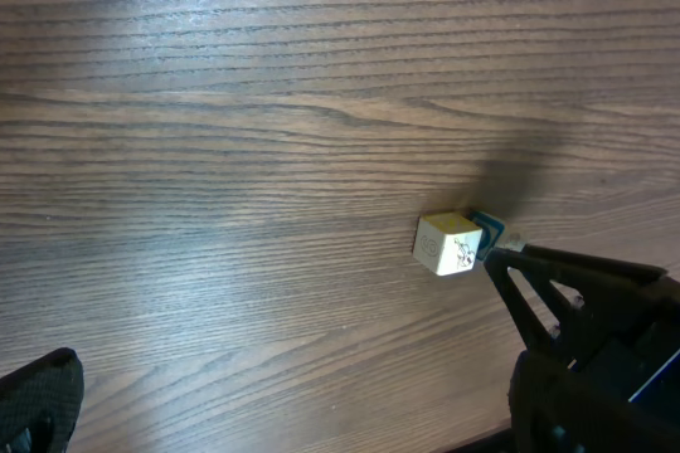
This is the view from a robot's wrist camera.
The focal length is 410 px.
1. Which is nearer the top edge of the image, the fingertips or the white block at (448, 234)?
the white block at (448, 234)
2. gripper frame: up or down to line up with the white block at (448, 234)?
down
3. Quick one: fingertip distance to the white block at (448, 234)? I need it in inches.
7.5 inches
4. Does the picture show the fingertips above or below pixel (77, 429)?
above
